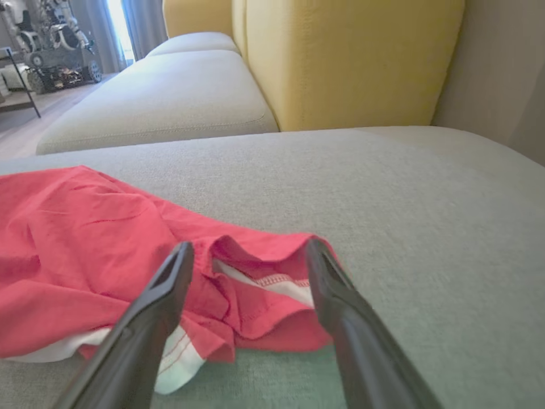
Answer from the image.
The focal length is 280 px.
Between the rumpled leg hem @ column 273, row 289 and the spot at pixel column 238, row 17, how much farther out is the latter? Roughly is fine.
about 1.64 m
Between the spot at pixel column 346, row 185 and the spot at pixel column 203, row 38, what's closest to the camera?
the spot at pixel column 346, row 185
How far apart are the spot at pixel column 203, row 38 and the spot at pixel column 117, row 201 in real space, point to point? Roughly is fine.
about 2.20 m
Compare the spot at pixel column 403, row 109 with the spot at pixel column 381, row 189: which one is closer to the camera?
the spot at pixel column 381, row 189
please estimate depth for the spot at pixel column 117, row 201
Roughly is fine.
about 0.18 m
